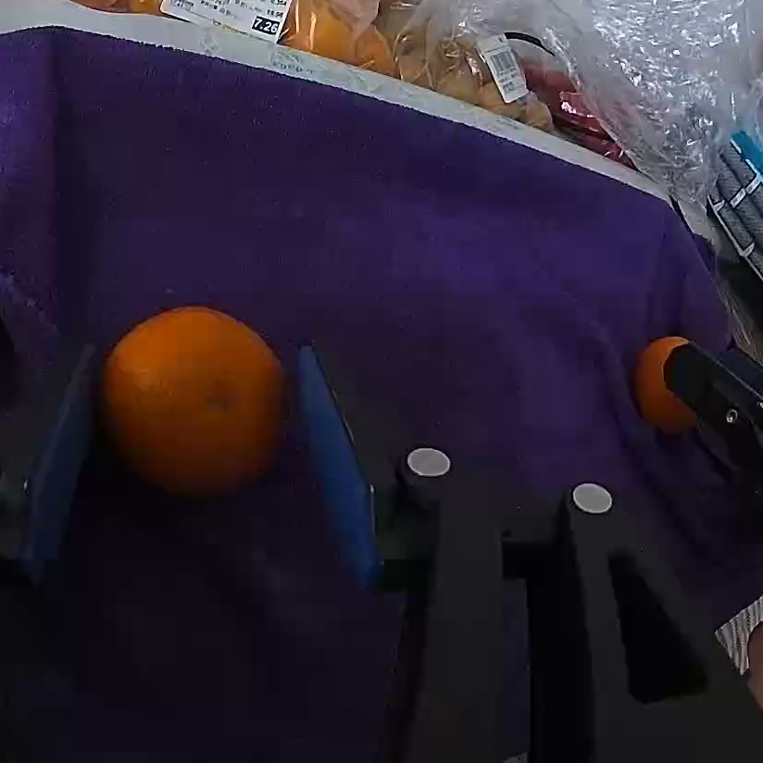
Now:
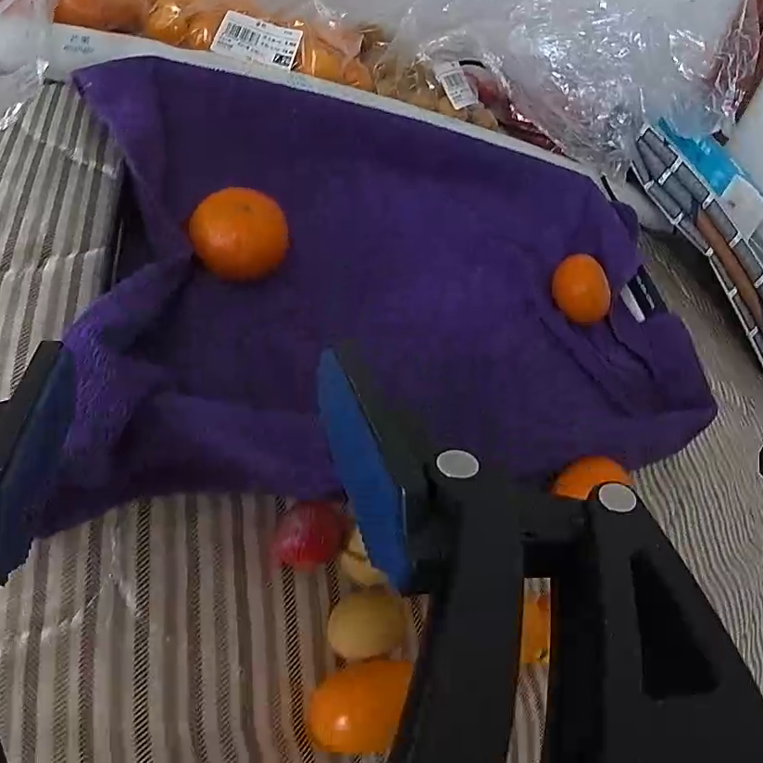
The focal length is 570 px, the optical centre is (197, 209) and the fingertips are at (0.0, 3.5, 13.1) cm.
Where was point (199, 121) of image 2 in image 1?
[125, 136]
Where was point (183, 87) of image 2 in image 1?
[103, 78]
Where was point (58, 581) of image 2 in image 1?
out of view
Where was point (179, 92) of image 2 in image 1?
[94, 87]
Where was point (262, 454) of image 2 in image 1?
out of view
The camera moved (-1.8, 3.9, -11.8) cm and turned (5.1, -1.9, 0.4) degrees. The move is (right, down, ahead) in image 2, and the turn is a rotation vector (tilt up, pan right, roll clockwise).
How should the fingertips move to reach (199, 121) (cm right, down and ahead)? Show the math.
Same point in image 1: (125, 136)
Lens distortion: small
With the camera's turn undone = (125, 136) rotated by (-5.1, 1.9, -0.4) degrees = (144, 188)
Shift in y = 188 - 121 = 67 px
Pixels from centre = 188 - 209 = -21 px
Depth = (focal length * move down - pixels from centre * move ahead) / shift = (570 * 3.9 - (-21) * (-11.8)) / 67 = (2223 - 247.8) / 67 = 1975.2 / 67 = 29.5 cm
Right of the camera = (x - centre x) * depth / focal length = (199 - 197) * 29.5 / 570 = 0.1 cm
Down from the camera = (y - centre y) * depth / focal length = (121 - 209) * 29.5 / 570 = -4.6 cm
From the fingertips = (right, down, depth) - fingertips = (0.1, -4.6, 29.5) - (0.0, 3.5, 13.1) = (0.1, -8.1, 16.4) cm
Between the fingers? no
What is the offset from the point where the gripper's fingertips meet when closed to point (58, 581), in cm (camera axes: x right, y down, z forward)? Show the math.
Same point in image 1: out of view, so can't triangulate
Depth ≈ 14.1 cm
Right of the camera ≈ -4.2 cm
Down from the camera ≈ 11.2 cm
From the fingertips = (right, down, depth) - fingertips = (-4.2, 11.2, 14.1) - (0.0, 3.5, 13.1) = (-4.2, 7.7, 1.0) cm
Between the fingers? no
